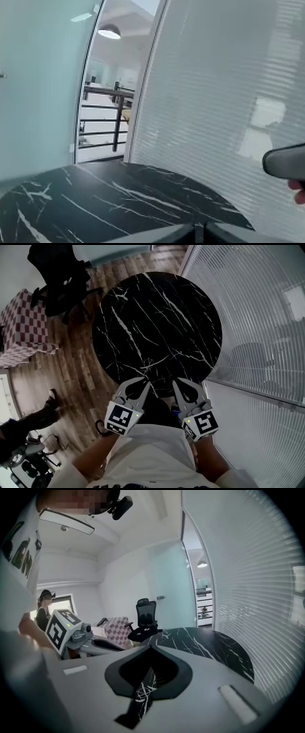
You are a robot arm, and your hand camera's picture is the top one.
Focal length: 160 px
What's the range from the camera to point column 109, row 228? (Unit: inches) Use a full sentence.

Point column 109, row 228 has a depth from the camera of 14.8 in.

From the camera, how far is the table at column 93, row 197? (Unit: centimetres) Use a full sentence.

The table at column 93, row 197 appears at a camera distance of 49.4 cm.

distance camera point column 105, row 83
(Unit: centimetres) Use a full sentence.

The depth of point column 105, row 83 is 267.2 cm.

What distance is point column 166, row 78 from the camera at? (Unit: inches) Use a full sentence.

Point column 166, row 78 has a depth from the camera of 35.4 in.

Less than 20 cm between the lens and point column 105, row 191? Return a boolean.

False

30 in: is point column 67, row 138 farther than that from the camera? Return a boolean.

True

